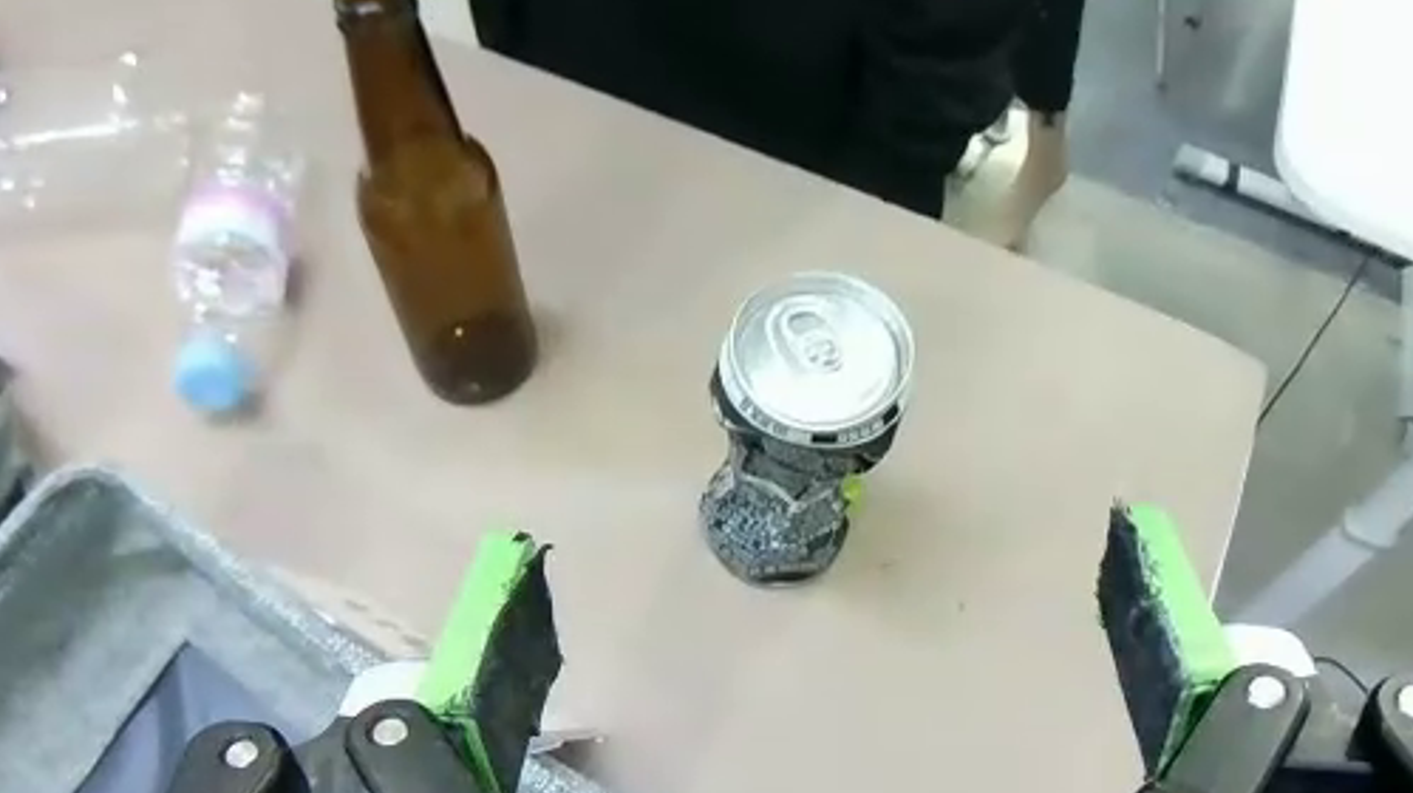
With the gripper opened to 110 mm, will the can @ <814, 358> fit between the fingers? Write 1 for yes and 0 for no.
1

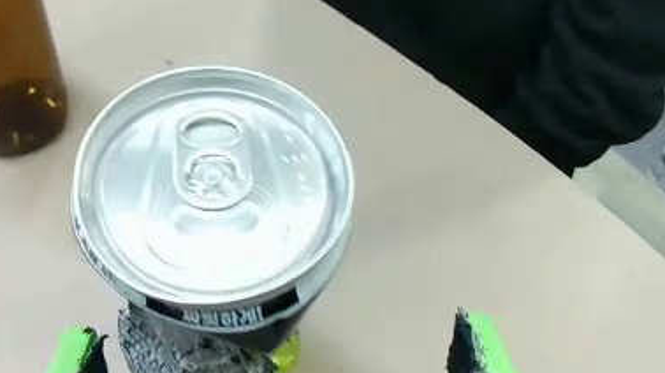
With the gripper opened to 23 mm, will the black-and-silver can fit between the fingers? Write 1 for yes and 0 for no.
0

